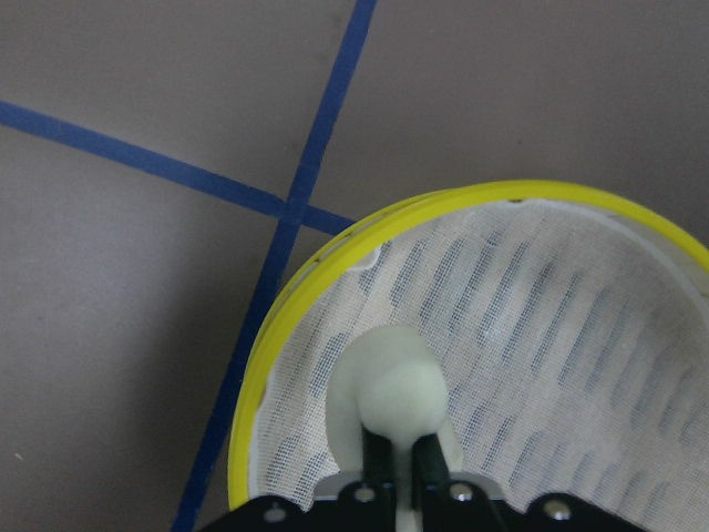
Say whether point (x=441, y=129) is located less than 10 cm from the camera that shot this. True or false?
false
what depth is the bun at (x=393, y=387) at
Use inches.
The depth is 5.9 in.
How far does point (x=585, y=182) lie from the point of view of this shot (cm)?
25.5 cm.
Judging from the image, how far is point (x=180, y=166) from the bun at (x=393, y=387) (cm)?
Roughly 15.0 cm in a straight line.
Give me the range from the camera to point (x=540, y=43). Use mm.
It's 249 mm away.
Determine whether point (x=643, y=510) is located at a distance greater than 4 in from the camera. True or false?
true
